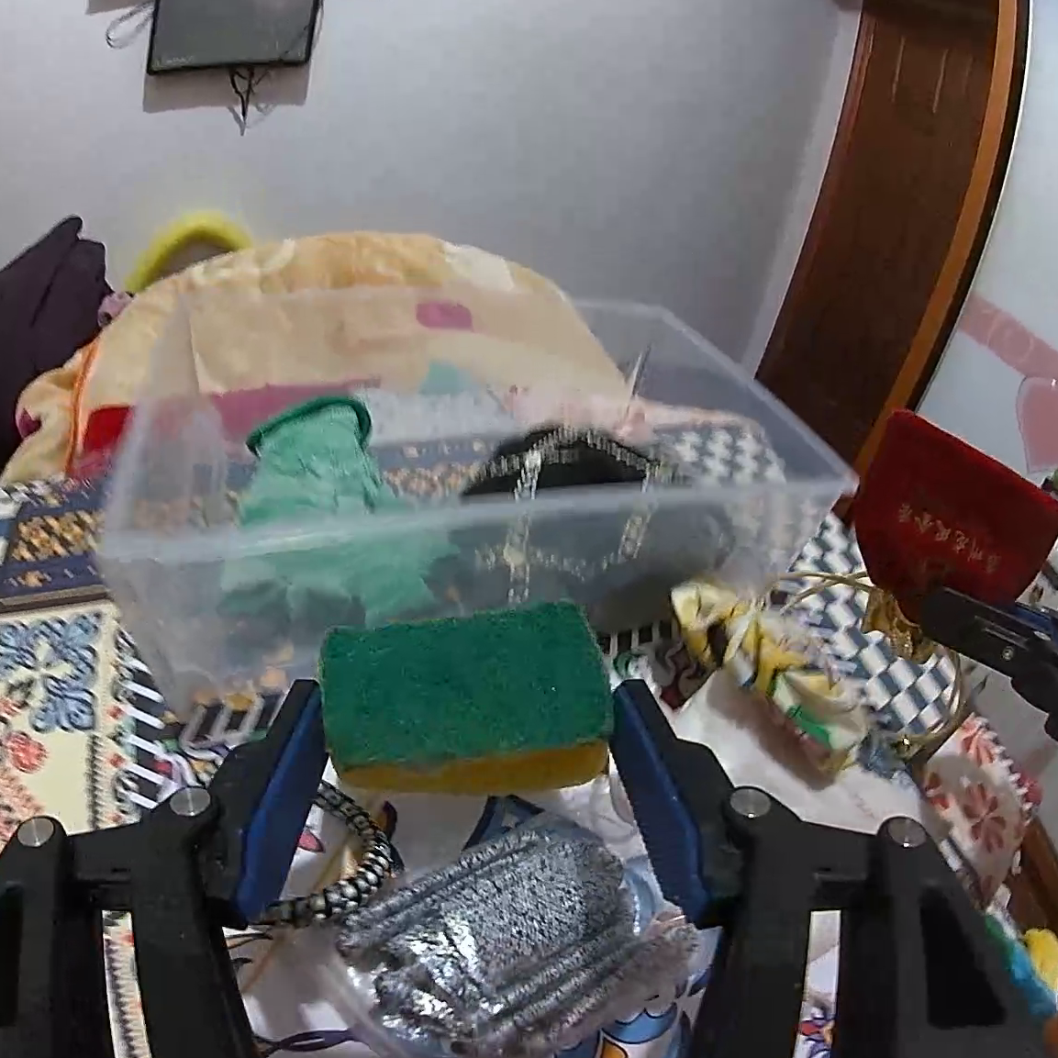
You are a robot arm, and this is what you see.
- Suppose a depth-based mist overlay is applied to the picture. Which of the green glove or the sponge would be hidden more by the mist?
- The green glove.
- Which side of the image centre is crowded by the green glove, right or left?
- Left.
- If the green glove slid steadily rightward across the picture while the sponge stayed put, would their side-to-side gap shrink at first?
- Yes.
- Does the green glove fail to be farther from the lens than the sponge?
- No.
